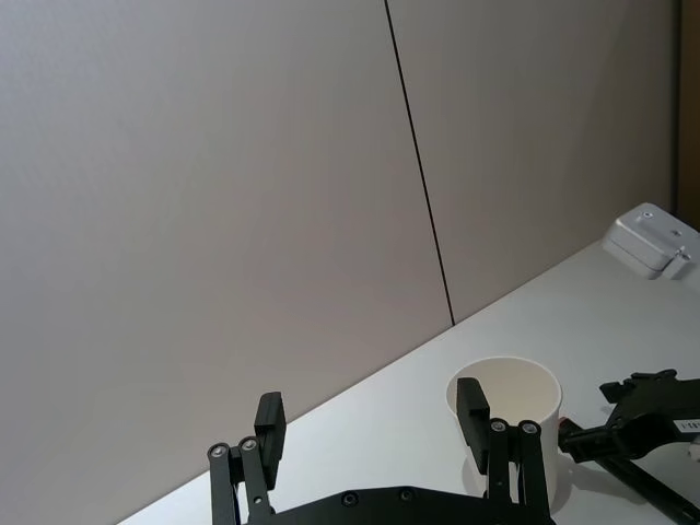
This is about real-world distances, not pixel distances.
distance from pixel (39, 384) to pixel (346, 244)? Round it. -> 34 centimetres
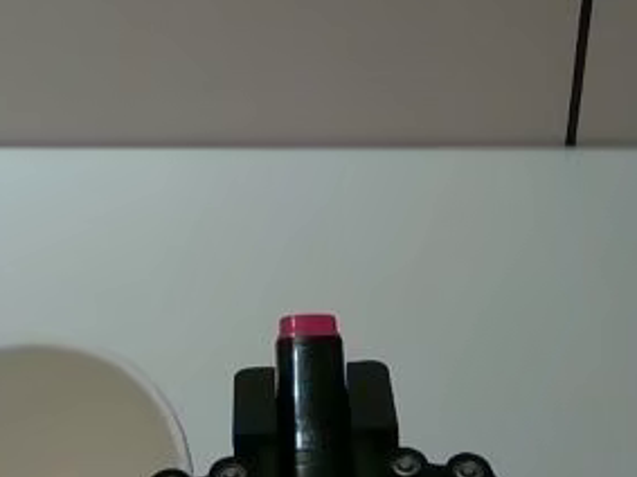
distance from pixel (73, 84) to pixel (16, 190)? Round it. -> 6 centimetres
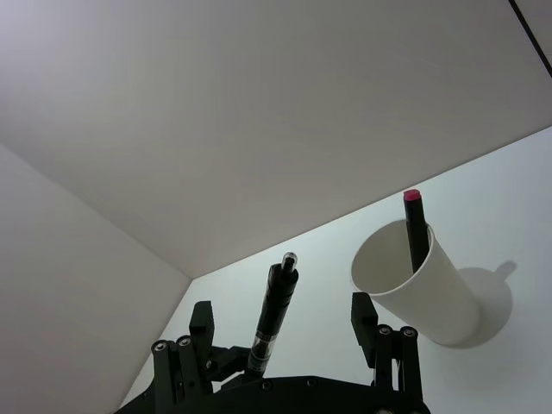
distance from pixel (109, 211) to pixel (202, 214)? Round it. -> 30 centimetres
